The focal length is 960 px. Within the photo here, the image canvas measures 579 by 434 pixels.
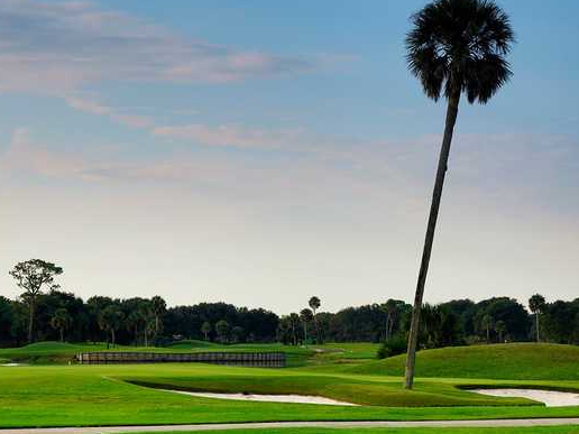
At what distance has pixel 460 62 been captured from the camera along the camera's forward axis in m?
46.7

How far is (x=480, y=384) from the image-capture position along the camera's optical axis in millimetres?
56480

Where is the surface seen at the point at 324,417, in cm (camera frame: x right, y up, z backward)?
(120, -683, -3285)

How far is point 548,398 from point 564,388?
2339 mm

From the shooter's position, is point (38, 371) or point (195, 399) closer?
point (195, 399)

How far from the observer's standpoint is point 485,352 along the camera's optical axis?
75155 mm

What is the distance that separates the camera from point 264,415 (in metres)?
34.1

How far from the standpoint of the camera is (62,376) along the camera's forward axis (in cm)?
4950

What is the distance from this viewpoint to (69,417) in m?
31.8

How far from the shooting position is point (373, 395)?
4442 centimetres

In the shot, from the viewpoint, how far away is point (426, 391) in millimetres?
46796

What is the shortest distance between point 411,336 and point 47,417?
21.9 m

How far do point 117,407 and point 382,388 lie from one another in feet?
47.5

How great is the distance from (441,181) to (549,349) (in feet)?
109

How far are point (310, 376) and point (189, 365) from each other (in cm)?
2129

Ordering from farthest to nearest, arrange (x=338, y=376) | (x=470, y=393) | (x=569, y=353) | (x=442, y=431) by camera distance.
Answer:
(x=569, y=353) > (x=338, y=376) > (x=470, y=393) > (x=442, y=431)

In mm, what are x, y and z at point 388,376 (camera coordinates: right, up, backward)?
(7153, -11478, -69590)

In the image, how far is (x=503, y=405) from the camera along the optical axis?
41.9 m

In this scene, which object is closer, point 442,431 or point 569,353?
point 442,431

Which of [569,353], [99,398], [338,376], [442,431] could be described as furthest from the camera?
[569,353]

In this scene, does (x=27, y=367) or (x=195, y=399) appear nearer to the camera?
(x=195, y=399)

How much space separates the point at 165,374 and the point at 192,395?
12473mm

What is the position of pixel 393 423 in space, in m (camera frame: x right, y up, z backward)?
(3.39, -6.74, -31.56)
